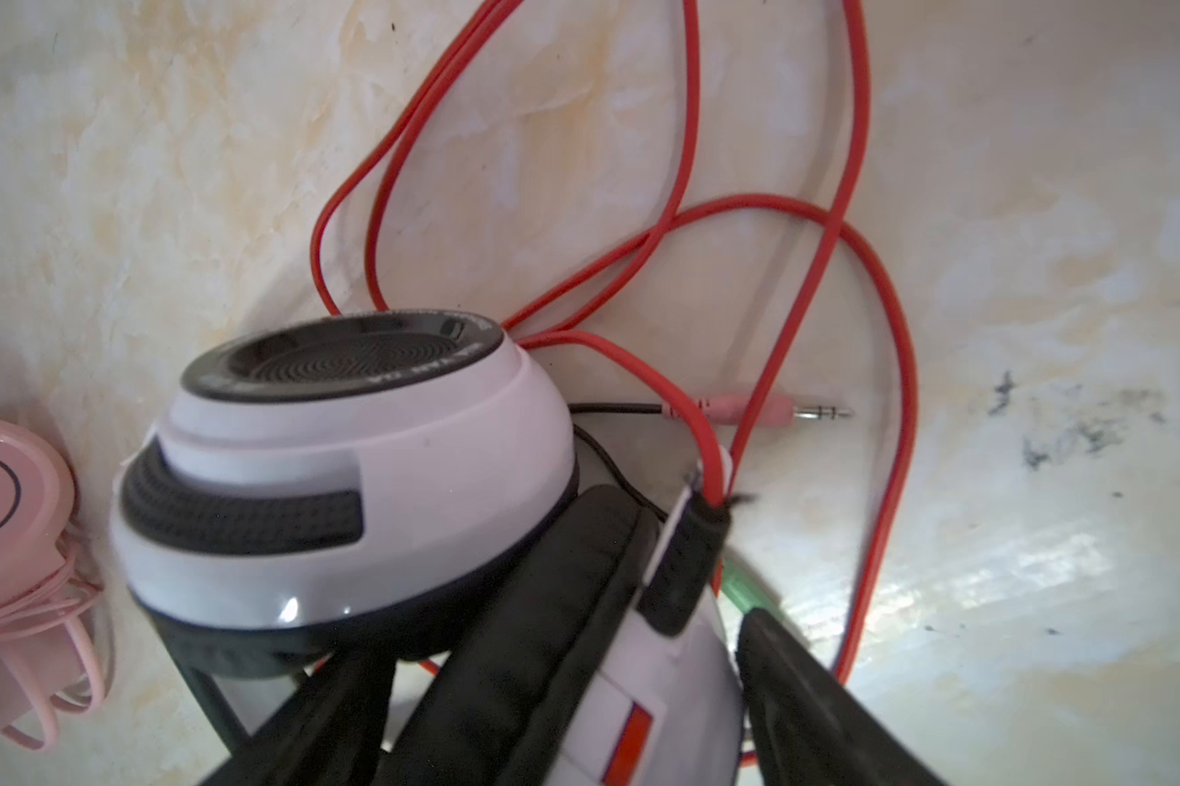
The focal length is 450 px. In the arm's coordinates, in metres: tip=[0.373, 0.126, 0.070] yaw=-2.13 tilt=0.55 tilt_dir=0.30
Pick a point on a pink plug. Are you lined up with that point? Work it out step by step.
Pink plug: pixel (769, 416)
Going straight down, the gripper lands at: (635, 523)
Offset right in the picture ≈ 0.038 m
Offset up in the picture ≈ 0.037 m
Picture right, in the arm's axes = (cos(yaw), sin(yaw)) = (cos(-2.13), sin(-2.13)) = (-0.531, -0.848)
Picture up, in the arm's axes = (-sin(yaw), cos(yaw)) = (0.848, -0.531)
Move = offset right · picture right + offset up · picture up = 0.038 · (-0.531, -0.848) + 0.037 · (0.848, -0.531) = (0.011, -0.052) m
Goal = tip + move = (0.373, 0.126) + (0.011, -0.052) = (0.384, 0.074) m
Distance to move = √(0.011² + (-0.052)²) = 0.053 m
Lined up (within 0.02 m)? 0.053 ≥ 0.02, so no
